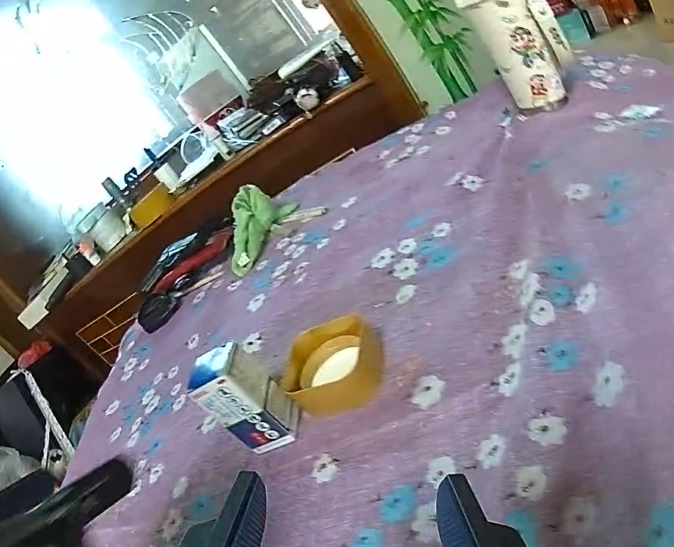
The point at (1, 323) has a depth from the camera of 135.4 cm.
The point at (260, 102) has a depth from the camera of 92.8 cm.
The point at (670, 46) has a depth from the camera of 232.5 cm.
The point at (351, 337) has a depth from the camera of 34.1 cm.
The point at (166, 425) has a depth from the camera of 42.9 cm.
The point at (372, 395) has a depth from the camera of 30.3 cm.
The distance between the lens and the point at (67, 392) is 124.3 cm.
